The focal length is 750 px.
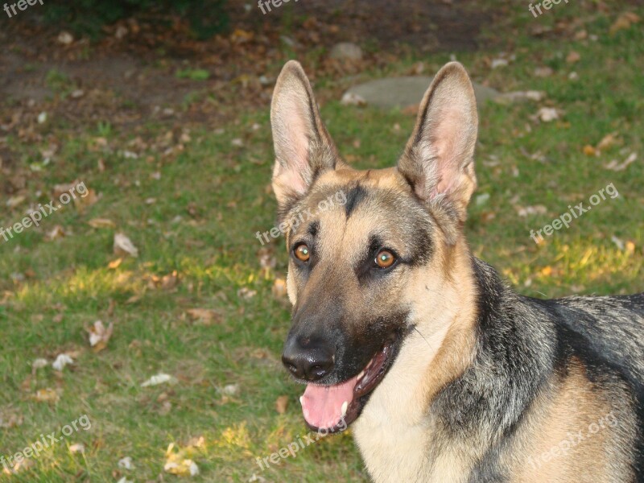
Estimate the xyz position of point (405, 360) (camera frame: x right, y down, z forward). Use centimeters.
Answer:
(42, 60, 377)

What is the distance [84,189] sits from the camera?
939 centimetres

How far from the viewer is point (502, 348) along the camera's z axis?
12.3 ft

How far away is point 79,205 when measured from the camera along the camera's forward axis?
912cm

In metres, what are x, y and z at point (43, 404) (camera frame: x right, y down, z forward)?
(-2.22, 1.30, 5.94)

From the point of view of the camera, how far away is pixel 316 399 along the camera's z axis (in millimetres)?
3775

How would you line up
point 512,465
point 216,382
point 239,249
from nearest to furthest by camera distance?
point 512,465, point 216,382, point 239,249

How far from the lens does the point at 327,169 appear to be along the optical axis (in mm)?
4344

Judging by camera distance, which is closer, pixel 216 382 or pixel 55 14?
pixel 216 382

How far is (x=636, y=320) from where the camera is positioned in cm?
424

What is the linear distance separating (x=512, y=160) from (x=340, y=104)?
9.41ft

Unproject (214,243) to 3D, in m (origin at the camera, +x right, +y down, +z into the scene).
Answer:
(-1.16, 0.02, 8.03)

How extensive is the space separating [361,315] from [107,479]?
2.58m

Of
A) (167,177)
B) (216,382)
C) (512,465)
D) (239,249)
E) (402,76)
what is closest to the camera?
(512,465)

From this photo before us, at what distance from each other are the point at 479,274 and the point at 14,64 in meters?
10.1

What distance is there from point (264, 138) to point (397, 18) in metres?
5.24

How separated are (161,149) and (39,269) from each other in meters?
2.99

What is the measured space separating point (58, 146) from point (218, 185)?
2629 millimetres

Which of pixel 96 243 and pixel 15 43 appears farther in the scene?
pixel 15 43

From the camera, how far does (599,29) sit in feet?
42.0

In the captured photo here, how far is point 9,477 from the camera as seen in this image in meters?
5.17

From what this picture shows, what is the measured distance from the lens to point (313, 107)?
4.12 m

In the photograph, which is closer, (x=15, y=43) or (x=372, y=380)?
(x=372, y=380)
